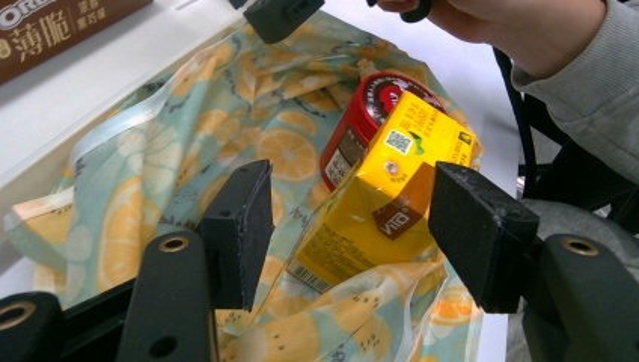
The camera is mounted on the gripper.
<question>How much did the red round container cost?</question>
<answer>I can't tell its price from the photo.</answer>
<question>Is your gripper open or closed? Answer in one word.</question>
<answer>Open</answer>
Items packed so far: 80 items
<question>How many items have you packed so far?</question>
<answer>80 items</answer>
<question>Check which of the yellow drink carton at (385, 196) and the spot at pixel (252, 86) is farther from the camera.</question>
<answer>spot at pixel (252, 86)</answer>
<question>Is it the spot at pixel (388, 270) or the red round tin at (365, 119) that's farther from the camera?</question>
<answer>red round tin at (365, 119)</answer>
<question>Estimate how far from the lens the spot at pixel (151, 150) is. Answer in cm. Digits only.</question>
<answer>12.8</answer>
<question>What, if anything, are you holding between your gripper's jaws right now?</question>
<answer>I'm not clearly gripping anything, though a yellow carton is between my jaws.</answer>
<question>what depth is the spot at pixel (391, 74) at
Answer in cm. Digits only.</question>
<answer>21.8</answer>
